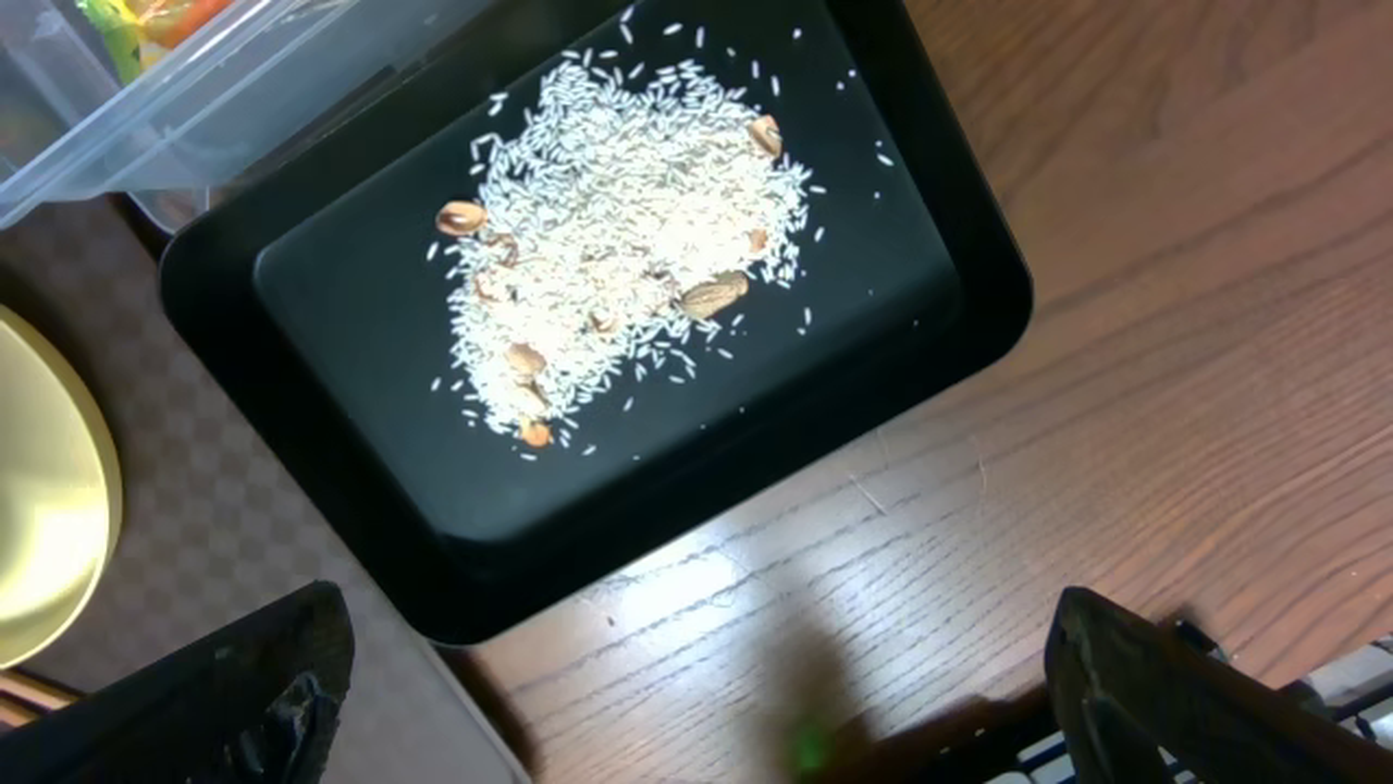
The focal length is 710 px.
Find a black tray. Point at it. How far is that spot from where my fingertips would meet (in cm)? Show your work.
Where the fingertips would meet: pixel (688, 648), depth ≈ 9.5 cm
Black tray: pixel (301, 284), depth ≈ 28.4 cm
Forward = object depth − fingertip depth = 28.4 − 9.5 = 18.9 cm
Right of the fingertips ≈ -15.7 cm
Down from the fingertips ≈ -7.7 cm
Total distance = √(forward² + right² + down²) = √(18.9² + (-15.7)² + (-7.7)²) = 25.7 cm
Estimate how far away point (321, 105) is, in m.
0.258
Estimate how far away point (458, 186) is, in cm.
27.6
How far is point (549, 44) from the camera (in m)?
0.263
